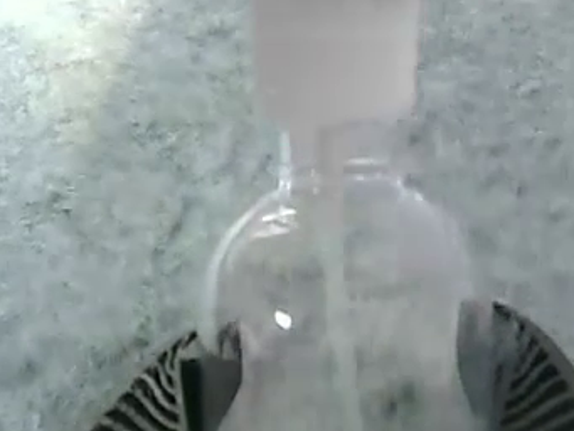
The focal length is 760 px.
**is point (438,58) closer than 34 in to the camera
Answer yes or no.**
yes

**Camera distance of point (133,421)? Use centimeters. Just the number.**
9.6

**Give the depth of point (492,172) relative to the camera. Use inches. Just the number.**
11.9

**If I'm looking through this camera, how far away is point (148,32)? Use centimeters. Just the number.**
39.4

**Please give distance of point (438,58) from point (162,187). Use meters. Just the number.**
0.146

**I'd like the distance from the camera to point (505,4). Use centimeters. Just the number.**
38.9

